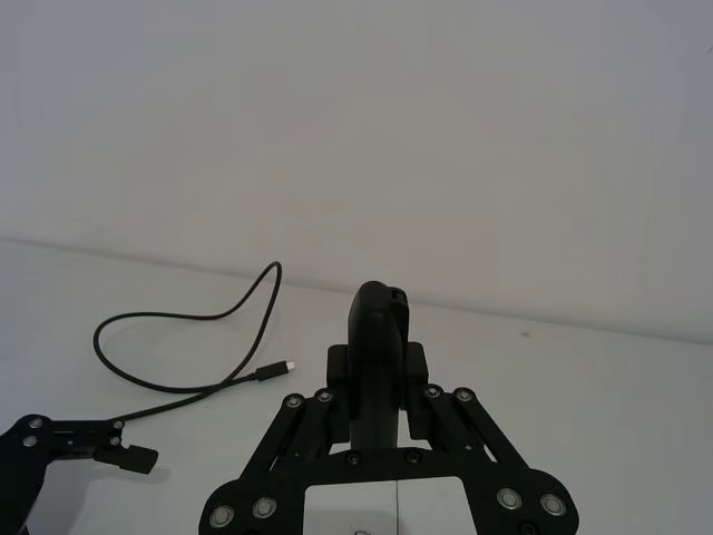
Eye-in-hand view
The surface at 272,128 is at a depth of forty-five centimetres.
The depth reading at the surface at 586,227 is forty-four centimetres.
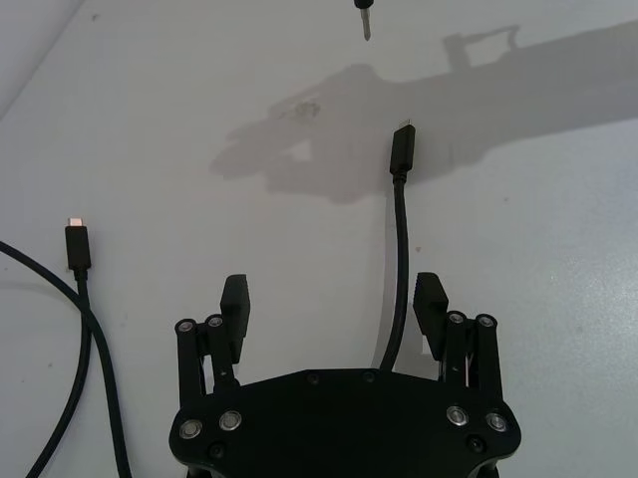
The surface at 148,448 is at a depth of nineteen centimetres.
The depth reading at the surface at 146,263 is twenty-four centimetres.
